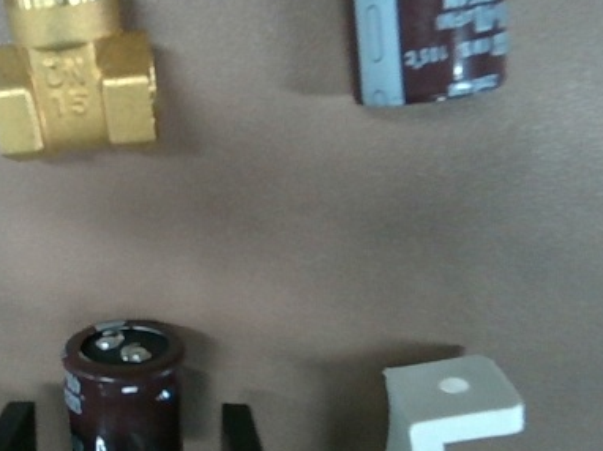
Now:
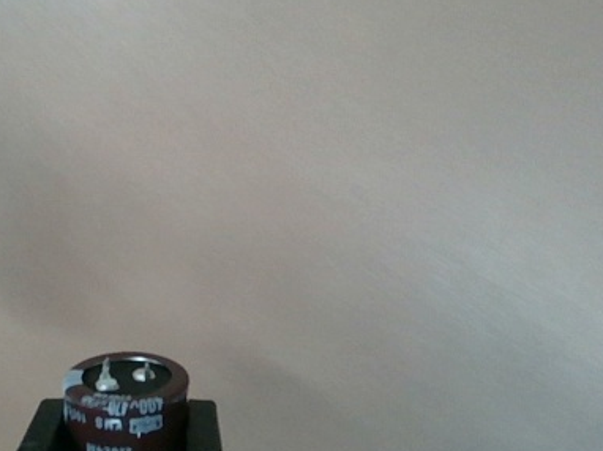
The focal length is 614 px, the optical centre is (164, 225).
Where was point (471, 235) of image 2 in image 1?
out of view
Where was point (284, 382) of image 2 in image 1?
out of view
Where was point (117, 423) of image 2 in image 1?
moved
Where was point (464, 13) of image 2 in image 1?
out of view
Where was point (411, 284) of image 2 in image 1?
out of view
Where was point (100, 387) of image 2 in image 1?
moved
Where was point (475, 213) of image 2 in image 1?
out of view
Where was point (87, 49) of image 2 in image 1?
out of view
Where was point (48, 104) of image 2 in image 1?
out of view
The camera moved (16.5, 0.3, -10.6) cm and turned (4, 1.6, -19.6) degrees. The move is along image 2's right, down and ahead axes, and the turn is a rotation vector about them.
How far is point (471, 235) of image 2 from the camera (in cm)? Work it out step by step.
Same point in image 1: out of view, so can't triangulate
Depth ≈ 23.1 cm
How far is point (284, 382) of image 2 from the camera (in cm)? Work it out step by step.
Same point in image 1: out of view, so can't triangulate
Depth ≈ 24.8 cm
